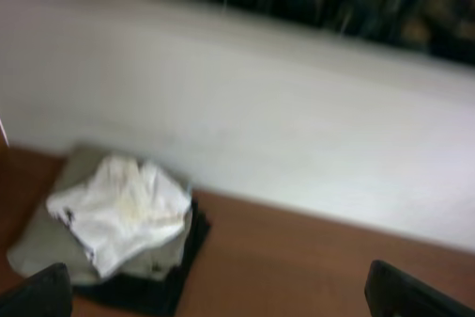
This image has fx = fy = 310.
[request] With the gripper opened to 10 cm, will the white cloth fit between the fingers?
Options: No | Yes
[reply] No
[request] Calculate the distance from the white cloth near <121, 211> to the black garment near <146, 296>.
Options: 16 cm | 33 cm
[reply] 16 cm
